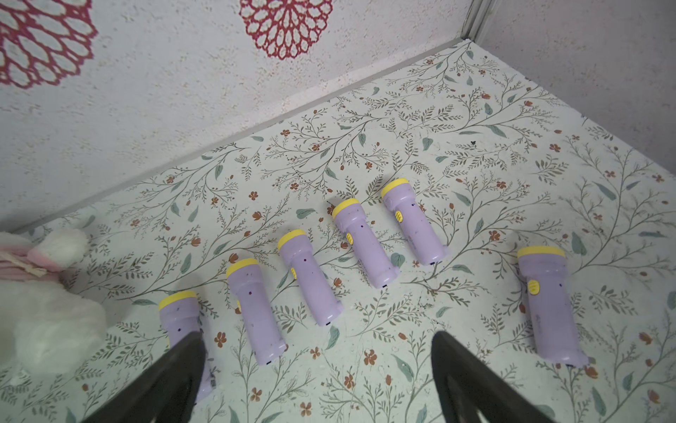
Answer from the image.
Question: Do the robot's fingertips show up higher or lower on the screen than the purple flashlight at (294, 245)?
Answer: lower

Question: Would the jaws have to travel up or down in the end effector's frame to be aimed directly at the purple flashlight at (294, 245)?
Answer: down

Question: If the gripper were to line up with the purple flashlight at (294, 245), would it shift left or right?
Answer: left

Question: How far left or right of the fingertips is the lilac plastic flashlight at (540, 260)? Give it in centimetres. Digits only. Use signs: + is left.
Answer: -26.9

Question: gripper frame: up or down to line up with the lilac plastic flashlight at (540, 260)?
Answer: down

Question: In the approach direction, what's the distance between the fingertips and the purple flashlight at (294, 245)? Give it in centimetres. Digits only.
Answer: 20.6

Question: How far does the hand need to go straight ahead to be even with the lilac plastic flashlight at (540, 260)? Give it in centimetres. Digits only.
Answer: 16.9

